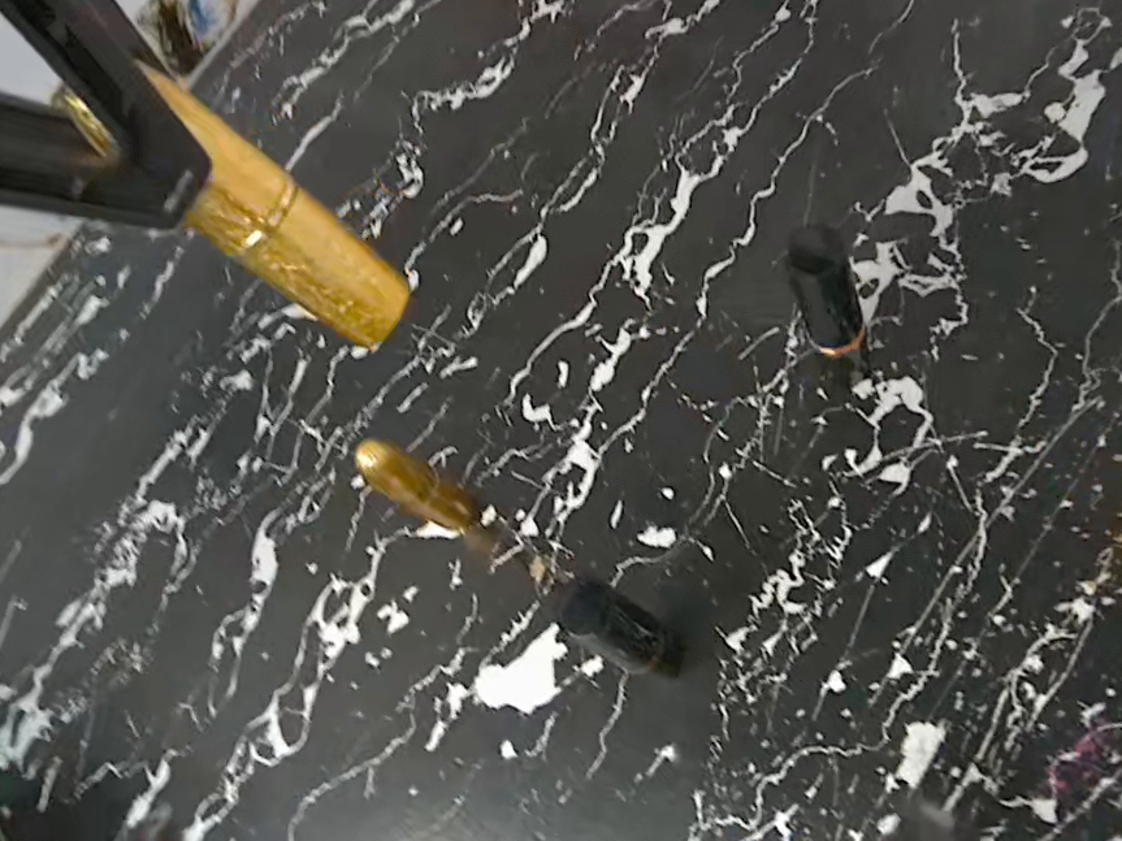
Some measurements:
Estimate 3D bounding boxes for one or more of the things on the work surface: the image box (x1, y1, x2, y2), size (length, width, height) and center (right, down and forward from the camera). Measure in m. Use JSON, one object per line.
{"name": "gold cap", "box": [355, 439, 481, 534], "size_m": [0.018, 0.015, 0.069], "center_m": [-0.055, 0.027, 0.361]}

